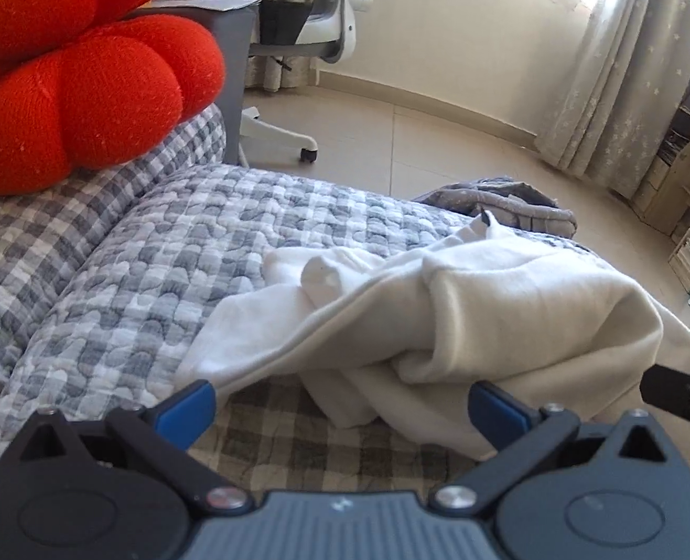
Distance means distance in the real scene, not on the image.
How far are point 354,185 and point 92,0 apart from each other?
1001mm

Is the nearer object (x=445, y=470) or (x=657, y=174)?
(x=445, y=470)

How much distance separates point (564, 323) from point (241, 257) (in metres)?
0.216

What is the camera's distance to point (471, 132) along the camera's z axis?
73.83 inches

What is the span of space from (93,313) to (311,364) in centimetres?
16.4

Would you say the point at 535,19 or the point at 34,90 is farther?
the point at 535,19

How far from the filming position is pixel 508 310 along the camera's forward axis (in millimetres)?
143

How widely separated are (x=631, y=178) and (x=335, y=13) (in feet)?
6.100

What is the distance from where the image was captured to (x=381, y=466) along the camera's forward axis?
0.607ft

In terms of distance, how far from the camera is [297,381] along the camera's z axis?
21.1 centimetres

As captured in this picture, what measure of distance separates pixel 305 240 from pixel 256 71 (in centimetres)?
168.1

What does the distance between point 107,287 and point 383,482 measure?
0.220 metres

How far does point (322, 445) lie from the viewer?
189 millimetres

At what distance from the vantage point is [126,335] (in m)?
0.212

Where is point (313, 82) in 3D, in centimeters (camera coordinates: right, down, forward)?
(-15.4, -97.6, 175.8)

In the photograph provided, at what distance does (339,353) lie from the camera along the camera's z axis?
0.511 feet

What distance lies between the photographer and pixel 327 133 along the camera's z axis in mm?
1458

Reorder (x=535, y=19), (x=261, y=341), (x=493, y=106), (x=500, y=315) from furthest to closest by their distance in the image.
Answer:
(x=493, y=106) > (x=535, y=19) > (x=261, y=341) > (x=500, y=315)

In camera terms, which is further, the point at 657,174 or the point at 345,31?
the point at 657,174

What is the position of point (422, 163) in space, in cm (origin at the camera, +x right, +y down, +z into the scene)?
(30.0, -44.9, 144.7)

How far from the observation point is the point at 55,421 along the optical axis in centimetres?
7.3

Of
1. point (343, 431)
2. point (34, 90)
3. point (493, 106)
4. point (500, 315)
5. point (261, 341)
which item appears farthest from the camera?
point (493, 106)

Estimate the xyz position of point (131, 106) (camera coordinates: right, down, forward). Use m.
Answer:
(-0.185, -0.153, 0.280)
